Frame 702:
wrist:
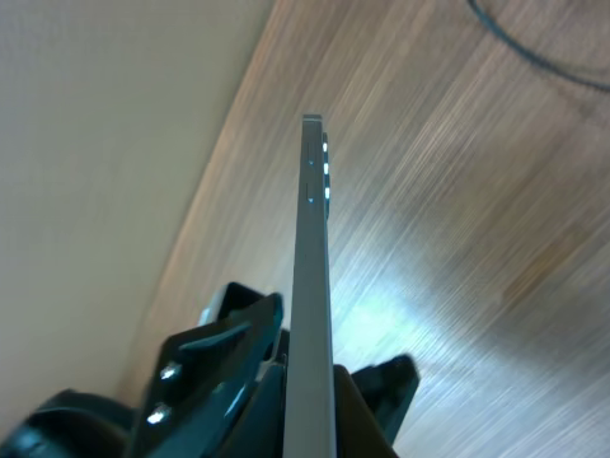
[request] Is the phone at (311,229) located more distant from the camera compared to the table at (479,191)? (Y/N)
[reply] N.
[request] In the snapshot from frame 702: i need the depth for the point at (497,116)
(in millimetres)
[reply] 330
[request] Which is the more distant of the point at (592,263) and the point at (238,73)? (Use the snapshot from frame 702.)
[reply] point at (238,73)
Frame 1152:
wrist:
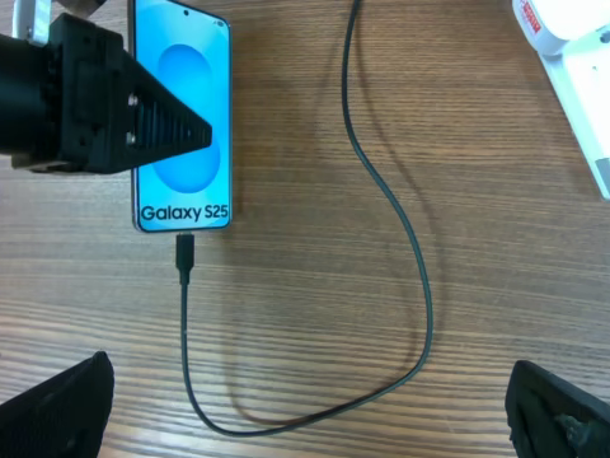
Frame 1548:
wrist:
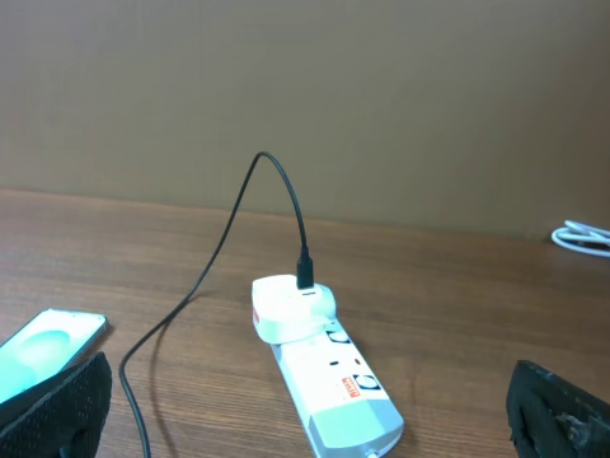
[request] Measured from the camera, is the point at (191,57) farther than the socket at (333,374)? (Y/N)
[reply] Y.
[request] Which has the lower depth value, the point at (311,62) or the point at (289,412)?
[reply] point at (289,412)
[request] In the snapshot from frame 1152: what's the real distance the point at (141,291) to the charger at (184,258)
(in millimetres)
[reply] 64
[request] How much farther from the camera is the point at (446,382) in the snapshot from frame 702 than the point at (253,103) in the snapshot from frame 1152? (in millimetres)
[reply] 77
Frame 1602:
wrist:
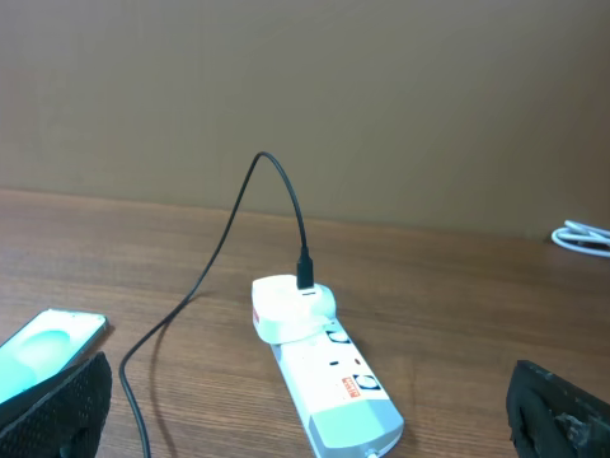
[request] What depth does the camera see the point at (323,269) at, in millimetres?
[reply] 508
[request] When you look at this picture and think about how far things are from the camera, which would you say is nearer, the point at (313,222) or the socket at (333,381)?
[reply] socket at (333,381)
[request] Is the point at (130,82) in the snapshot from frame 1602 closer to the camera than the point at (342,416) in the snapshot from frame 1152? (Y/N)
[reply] N.
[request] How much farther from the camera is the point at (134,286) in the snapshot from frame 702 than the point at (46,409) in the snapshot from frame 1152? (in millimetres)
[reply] 585
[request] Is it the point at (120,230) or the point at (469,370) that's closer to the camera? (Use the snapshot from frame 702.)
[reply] point at (469,370)
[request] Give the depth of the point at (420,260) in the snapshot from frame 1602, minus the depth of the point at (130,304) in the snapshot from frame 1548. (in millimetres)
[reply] 120
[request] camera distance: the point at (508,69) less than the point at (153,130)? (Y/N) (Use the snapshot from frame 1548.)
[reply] Y.
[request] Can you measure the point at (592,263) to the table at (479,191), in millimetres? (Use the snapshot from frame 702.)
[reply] 98
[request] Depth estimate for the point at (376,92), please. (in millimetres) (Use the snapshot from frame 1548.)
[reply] 558
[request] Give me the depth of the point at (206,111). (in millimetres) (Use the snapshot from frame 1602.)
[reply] 598
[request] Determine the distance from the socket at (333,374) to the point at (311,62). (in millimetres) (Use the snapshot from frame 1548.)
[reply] 409
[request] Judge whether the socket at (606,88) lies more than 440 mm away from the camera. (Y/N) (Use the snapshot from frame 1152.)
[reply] N.
